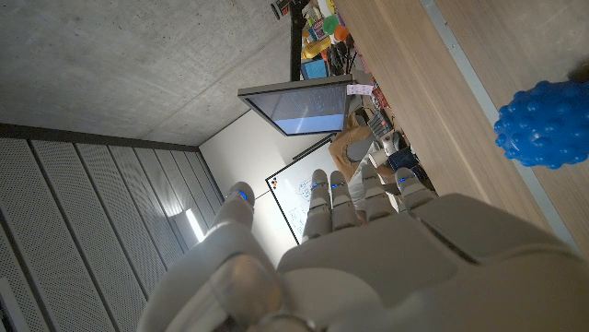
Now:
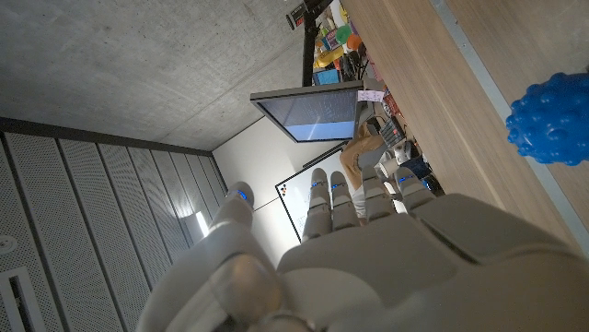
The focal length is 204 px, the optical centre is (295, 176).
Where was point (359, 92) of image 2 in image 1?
[348, 86]
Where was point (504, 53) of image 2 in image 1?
[492, 56]
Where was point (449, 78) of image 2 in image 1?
[438, 77]
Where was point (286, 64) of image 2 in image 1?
[272, 54]
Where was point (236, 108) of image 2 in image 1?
[221, 101]
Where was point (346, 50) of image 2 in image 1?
[333, 40]
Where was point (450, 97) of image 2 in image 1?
[439, 95]
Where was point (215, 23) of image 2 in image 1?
[197, 13]
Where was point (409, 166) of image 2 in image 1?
[399, 158]
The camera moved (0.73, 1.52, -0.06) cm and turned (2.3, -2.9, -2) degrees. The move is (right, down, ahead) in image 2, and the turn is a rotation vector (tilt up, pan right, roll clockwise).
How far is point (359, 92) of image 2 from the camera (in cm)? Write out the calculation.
Same point in image 1: (348, 86)
Lens distortion: small, but non-square pixels can throw off triangulation
Estimated depth ≈ 63.6 cm
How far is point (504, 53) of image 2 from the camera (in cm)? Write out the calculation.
Same point in image 1: (492, 56)
Lens distortion: small, but non-square pixels can throw off triangulation
Estimated depth ≈ 20.1 cm
